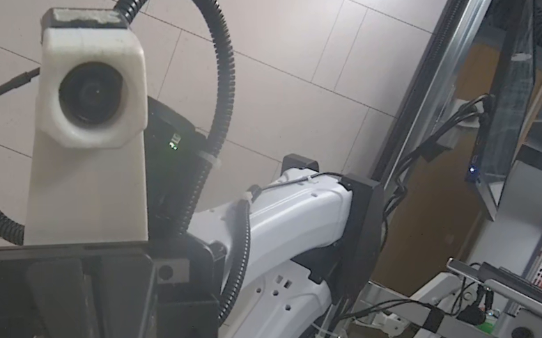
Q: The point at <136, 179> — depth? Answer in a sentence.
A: The point at <136, 179> sits 16.8 cm from the camera.
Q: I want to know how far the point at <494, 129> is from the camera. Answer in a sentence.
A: Relative to the camera, the point at <494, 129> sits at a depth of 63.4 cm.
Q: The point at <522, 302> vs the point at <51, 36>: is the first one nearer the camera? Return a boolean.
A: false
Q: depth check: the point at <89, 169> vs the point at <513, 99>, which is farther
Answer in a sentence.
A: Given the point at <89, 169> and the point at <513, 99>, the farther one from the lens is the point at <513, 99>.
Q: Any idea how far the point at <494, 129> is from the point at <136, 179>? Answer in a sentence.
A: Going straight from the point at <494, 129> to the point at <136, 179> covers 54.7 cm.
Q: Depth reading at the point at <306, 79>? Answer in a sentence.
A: Relative to the camera, the point at <306, 79> sits at a depth of 74.0 cm.
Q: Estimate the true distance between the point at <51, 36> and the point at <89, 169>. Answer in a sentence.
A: In the real scene, the point at <51, 36> and the point at <89, 169> are separated by 4.6 cm, point to point.
